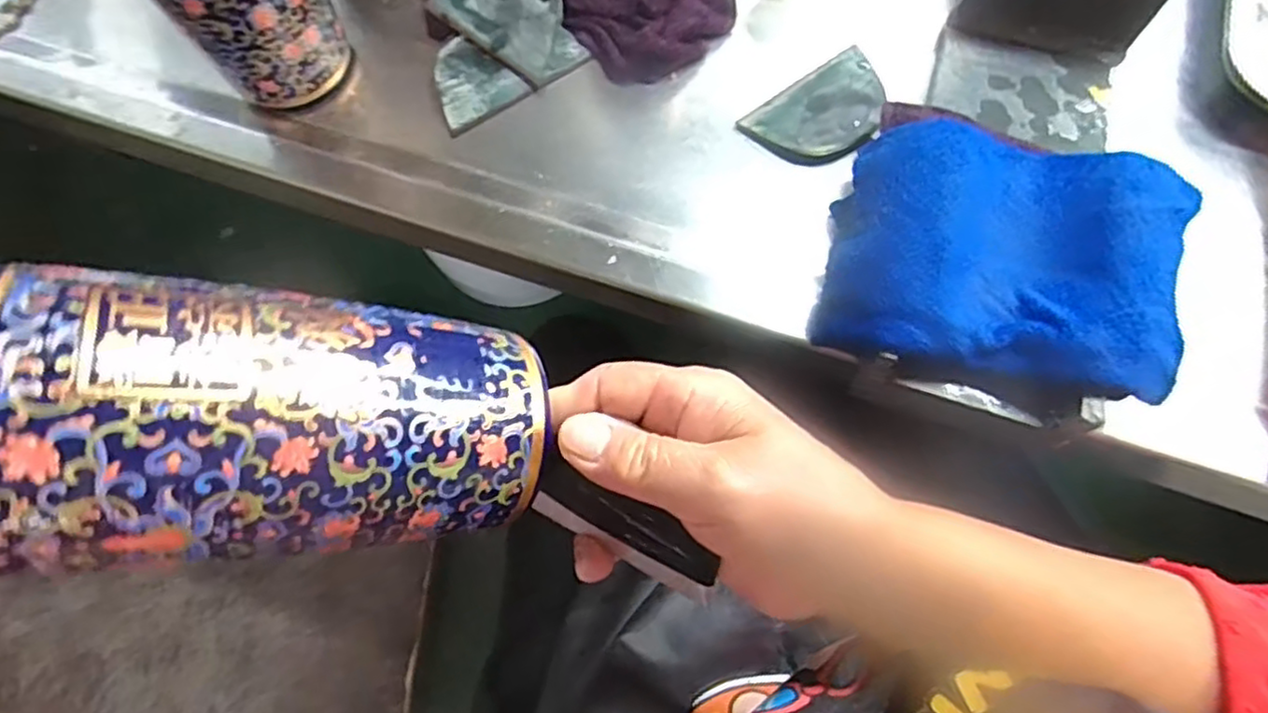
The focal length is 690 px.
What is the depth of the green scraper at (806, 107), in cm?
40.7
